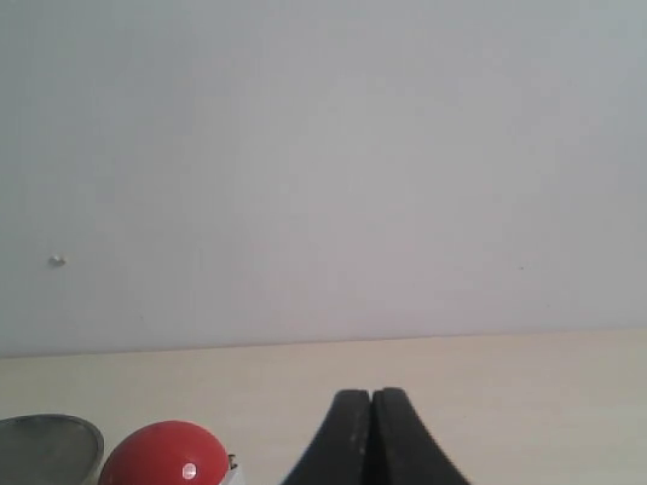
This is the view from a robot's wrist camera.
How much farther forward along the gripper's axis is the red button at pixel column 168, row 465 than the fingertips? (in cm) Format: JSON
Answer: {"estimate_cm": 23.3}
In tool terms, how much left/right and up/down until the tool tip points at the red button at pixel column 168, row 465? (in cm) Format: JSON Use signs: + is left and down.
Answer: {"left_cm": 13.1, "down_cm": 19.3}
